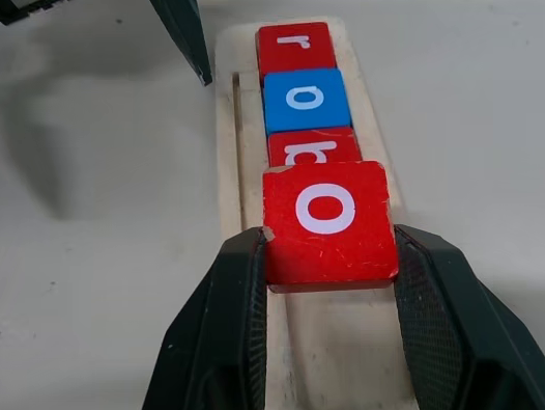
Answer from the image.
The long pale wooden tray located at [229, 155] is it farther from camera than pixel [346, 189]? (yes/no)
Yes
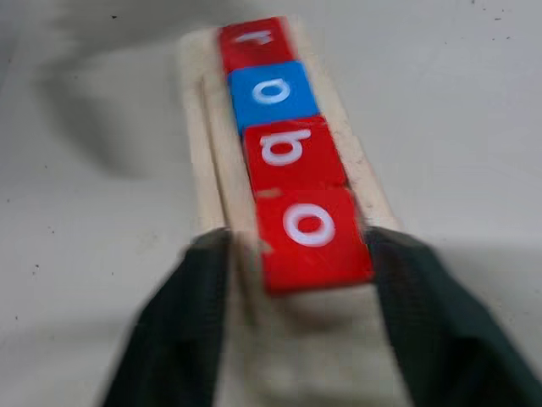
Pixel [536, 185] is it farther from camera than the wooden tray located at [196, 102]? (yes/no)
No
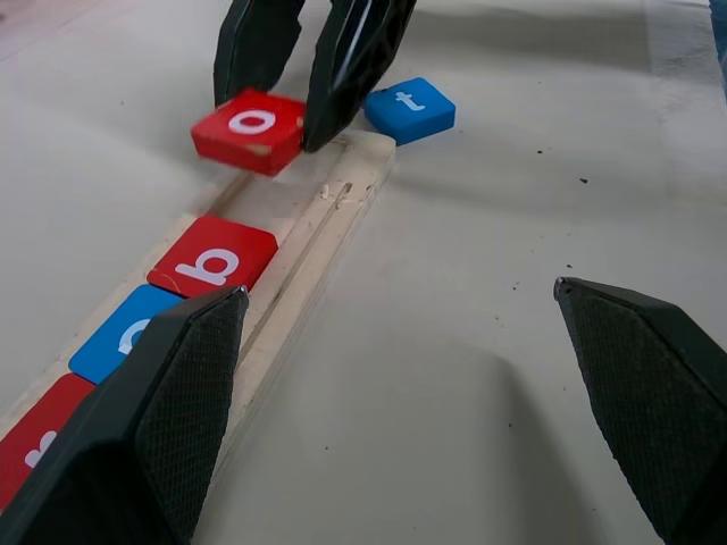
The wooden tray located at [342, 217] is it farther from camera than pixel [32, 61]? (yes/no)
No
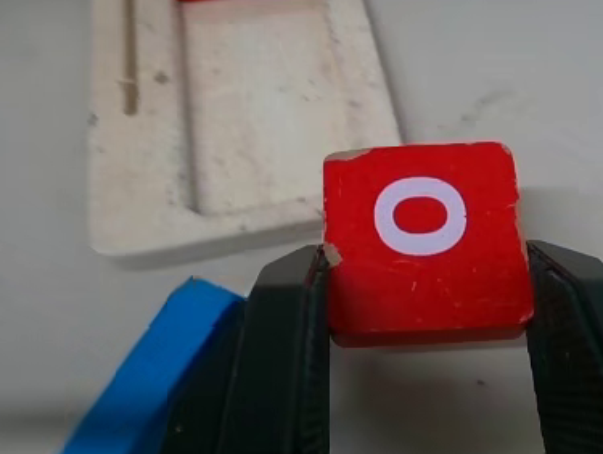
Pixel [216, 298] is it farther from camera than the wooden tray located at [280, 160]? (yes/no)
No
